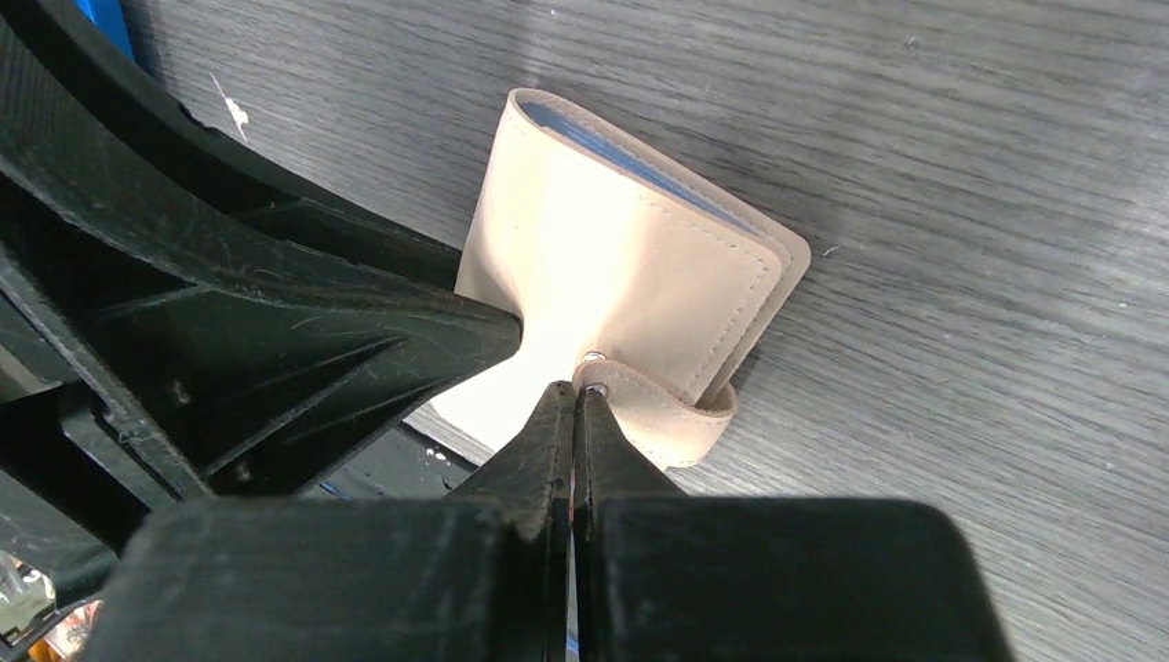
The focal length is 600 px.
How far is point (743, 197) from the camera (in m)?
0.133
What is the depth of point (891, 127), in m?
0.113
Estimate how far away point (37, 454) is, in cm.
9.2
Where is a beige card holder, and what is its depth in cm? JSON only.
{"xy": [643, 269], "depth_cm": 13.0}
